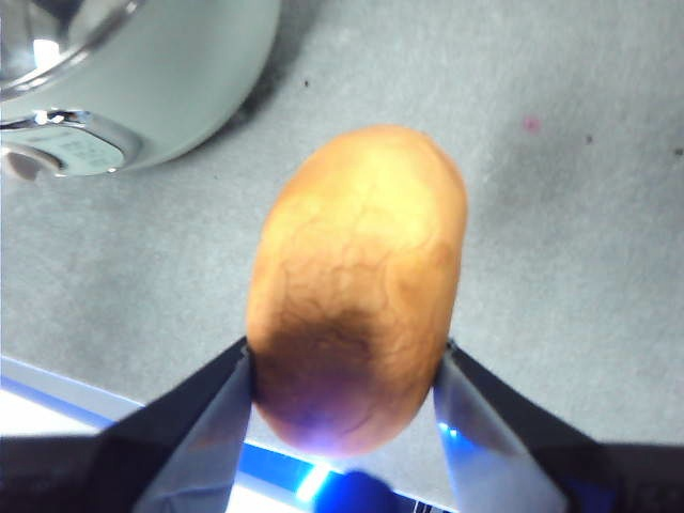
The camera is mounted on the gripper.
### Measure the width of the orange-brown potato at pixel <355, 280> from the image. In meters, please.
Around 0.049 m.

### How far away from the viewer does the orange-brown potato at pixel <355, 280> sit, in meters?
Around 0.105 m.

